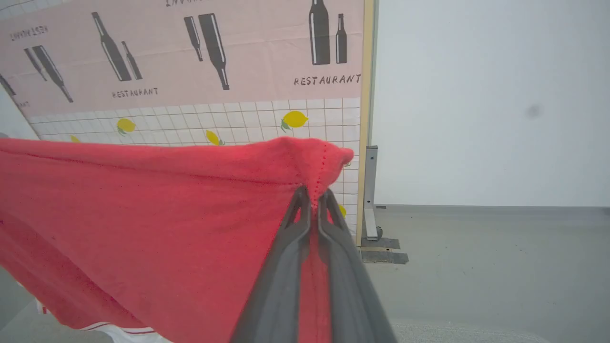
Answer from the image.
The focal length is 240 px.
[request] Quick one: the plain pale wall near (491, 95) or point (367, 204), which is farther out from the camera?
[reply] The farther one is point (367, 204).
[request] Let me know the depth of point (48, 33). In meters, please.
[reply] Around 0.644 m.
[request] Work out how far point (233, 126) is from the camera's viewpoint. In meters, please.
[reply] 0.738 m or so.
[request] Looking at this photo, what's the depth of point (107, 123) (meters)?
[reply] Estimated at 0.806 m.
